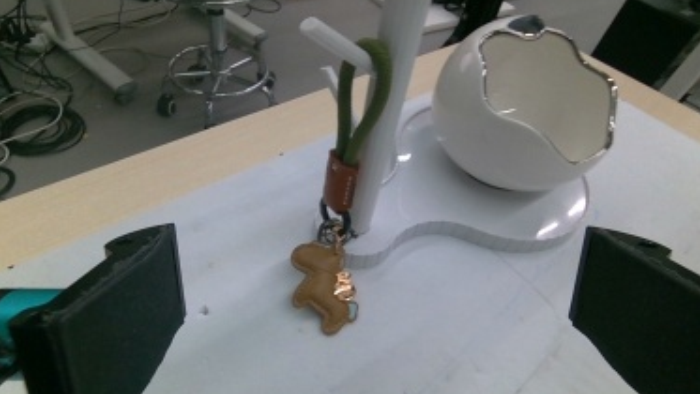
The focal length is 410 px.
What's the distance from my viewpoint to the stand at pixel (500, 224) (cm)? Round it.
The camera is 30 cm from the stand at pixel (500, 224).
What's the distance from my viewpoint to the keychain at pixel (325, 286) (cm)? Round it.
The camera is 25 cm from the keychain at pixel (325, 286).
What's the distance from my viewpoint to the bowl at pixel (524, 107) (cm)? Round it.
The camera is 34 cm from the bowl at pixel (524, 107).
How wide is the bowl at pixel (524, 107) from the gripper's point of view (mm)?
Just about 125 mm.
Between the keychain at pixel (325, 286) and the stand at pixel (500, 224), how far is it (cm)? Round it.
Just about 15 cm.
